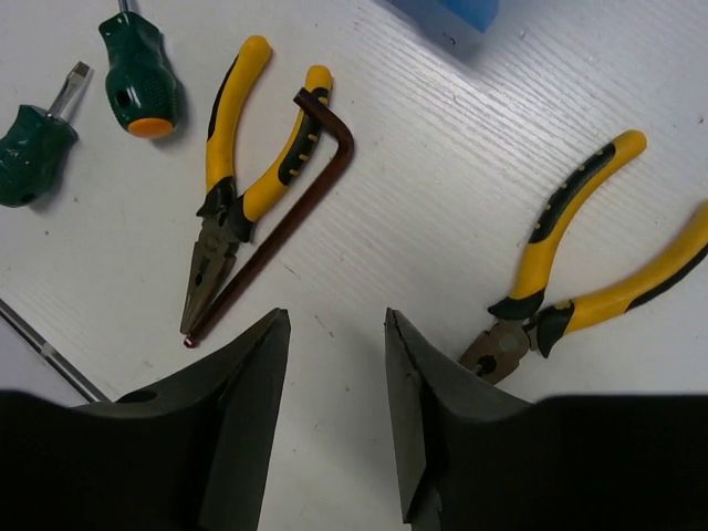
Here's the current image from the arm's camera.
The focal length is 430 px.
Prompt: how far r the fingers from the green-handled screwdriver at (38, 141)
A. 219 mm
B. 341 mm
Response: A

